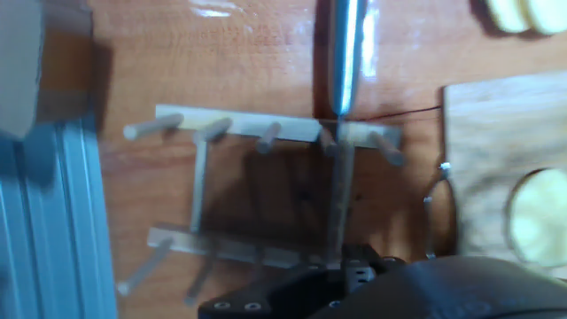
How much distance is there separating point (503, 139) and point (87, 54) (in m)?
0.360

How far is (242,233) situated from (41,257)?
0.678 ft

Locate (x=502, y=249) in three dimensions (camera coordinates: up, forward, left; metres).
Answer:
(-0.078, 0.355, -0.188)

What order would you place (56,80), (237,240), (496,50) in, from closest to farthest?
(56,80), (496,50), (237,240)

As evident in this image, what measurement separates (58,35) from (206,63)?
0.373 feet

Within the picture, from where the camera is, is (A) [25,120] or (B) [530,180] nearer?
(A) [25,120]

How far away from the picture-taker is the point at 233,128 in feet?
1.185

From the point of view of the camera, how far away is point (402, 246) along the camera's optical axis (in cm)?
37.7

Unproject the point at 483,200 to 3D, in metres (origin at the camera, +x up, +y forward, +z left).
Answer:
(-0.034, 0.347, -0.168)

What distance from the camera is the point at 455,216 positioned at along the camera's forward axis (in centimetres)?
36.1

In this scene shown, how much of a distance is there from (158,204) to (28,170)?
12.8cm

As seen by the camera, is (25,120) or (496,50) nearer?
(25,120)

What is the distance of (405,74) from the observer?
1.135ft

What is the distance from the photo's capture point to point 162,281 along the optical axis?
1.312ft

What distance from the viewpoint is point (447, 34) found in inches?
13.27

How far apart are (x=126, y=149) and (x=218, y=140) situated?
8.8 cm

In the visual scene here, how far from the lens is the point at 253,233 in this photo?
1.261 ft

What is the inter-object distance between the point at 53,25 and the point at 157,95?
96mm

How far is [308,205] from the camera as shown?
1.232ft

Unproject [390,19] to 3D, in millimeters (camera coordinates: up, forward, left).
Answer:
(119, 337, -85)

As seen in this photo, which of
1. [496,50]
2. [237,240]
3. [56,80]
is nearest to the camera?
[56,80]

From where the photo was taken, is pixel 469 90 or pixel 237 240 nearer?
pixel 469 90

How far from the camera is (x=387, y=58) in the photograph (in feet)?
1.128
